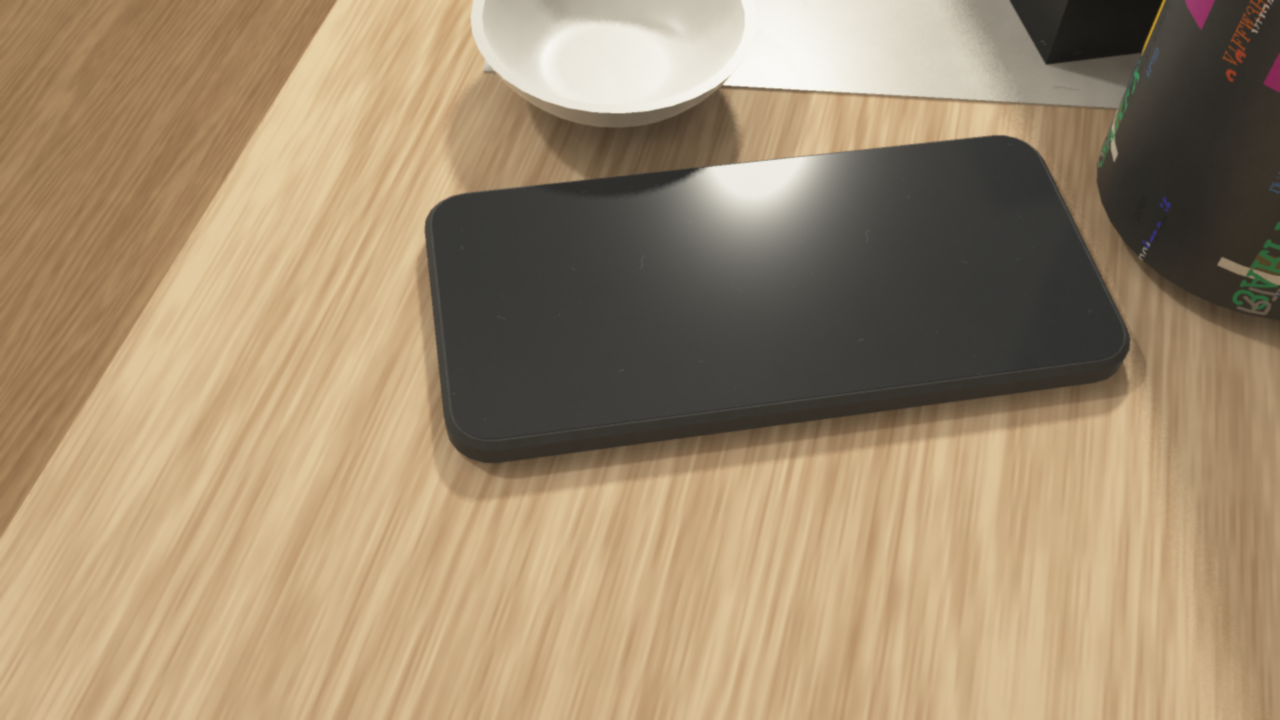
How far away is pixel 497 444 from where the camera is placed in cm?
28.6

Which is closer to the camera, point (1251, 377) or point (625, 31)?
point (1251, 377)

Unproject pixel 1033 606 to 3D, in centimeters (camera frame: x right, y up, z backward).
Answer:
(8.2, -5.1, -27.4)

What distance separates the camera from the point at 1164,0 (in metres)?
0.30

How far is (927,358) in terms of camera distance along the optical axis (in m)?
0.30

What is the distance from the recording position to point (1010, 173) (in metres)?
0.34

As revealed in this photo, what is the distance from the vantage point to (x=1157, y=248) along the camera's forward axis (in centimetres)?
31.6

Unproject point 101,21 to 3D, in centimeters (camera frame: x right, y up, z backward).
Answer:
(-60.5, 38.0, -148.2)

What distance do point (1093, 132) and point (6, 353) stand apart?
1.10 m

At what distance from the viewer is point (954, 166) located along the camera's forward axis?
338 millimetres

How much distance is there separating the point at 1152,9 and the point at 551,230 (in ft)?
0.59

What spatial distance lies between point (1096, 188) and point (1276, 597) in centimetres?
11.8

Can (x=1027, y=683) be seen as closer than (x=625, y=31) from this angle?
Yes

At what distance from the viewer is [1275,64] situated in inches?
10.47

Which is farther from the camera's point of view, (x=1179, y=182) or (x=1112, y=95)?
(x=1112, y=95)

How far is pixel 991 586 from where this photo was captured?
276mm

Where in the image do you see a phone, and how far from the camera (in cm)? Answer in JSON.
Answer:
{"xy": [759, 296], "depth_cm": 31.1}

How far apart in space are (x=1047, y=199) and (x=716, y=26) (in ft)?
0.33
